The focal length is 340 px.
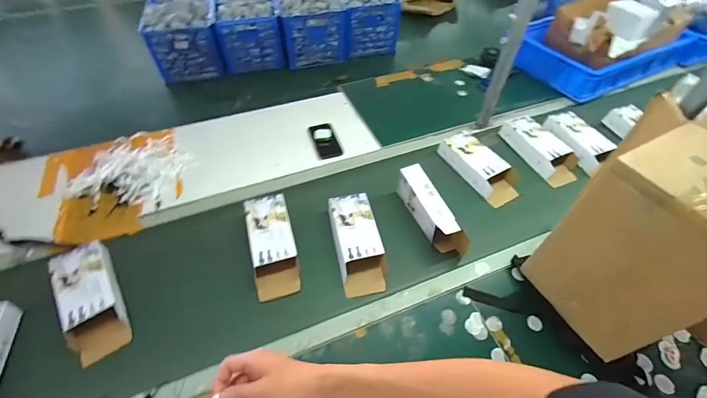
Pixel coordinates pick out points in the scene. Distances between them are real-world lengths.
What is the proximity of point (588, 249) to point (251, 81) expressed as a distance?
88.30 inches

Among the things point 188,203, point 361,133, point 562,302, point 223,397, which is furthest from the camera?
point 361,133

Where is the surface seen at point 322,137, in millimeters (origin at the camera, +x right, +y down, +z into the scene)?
(-97, -191, 1048)

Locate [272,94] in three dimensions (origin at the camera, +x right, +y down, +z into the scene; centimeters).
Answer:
(-53.5, -69.1, 222.8)

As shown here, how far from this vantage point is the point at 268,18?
2241 mm

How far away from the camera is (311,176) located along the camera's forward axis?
3.199 feet

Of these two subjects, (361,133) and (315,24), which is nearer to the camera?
(361,133)

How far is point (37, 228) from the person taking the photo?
45.53 inches

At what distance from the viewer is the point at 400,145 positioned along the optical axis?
1.03m

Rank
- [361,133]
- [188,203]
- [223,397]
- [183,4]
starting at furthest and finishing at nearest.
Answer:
[183,4] > [361,133] > [188,203] > [223,397]

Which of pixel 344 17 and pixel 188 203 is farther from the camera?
pixel 344 17

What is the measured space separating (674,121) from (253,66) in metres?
2.34

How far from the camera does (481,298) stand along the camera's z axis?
762 mm

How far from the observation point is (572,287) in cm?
62.0

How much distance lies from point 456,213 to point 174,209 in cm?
79.6

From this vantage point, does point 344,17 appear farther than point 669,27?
Yes

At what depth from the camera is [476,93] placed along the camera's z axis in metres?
1.22

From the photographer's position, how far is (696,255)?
0.43 m

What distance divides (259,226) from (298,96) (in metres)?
1.60

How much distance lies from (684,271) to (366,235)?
537 millimetres

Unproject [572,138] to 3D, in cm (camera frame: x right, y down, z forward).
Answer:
(65.1, -17.9, 100.0)

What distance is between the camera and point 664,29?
111.0cm

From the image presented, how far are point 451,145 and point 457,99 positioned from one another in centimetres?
35.9
